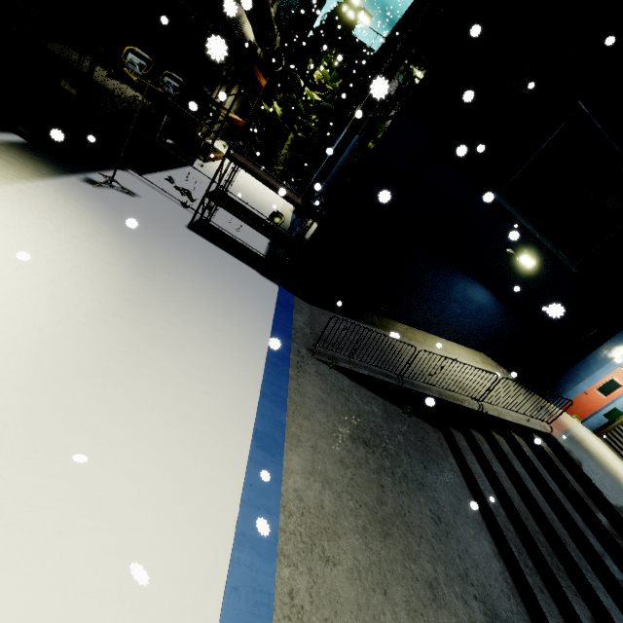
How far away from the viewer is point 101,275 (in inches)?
186

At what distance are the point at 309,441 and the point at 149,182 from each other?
812cm

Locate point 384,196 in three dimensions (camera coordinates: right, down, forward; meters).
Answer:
(0.72, -1.13, 3.05)

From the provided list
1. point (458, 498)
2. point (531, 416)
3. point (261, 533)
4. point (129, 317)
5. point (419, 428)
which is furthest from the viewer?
point (531, 416)

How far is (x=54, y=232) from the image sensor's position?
484cm

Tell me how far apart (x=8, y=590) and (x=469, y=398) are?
8.35m

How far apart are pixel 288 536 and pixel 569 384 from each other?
12.3 meters

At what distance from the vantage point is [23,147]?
6.14 meters

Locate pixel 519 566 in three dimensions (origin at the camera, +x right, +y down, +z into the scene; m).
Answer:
(3.43, 4.20, 5.14)

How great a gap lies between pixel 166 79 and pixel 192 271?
3867mm

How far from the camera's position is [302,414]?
5090 mm

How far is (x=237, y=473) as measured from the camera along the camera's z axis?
3.62m

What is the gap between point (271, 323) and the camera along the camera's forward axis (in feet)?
22.2

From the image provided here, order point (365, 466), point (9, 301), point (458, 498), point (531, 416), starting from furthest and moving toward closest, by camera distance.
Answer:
1. point (531, 416)
2. point (458, 498)
3. point (365, 466)
4. point (9, 301)

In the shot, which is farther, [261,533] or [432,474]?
[432,474]

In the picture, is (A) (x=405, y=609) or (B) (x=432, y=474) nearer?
(A) (x=405, y=609)

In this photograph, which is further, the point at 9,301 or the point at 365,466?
the point at 365,466

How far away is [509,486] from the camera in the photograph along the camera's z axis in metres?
6.61

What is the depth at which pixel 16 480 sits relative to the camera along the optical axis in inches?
96.6

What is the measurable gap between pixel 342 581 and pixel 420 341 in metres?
7.34

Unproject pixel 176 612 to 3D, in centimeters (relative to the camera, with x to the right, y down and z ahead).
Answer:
(-106, 236, 244)

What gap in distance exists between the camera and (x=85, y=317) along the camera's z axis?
399 centimetres

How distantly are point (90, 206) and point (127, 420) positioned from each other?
15.4 ft
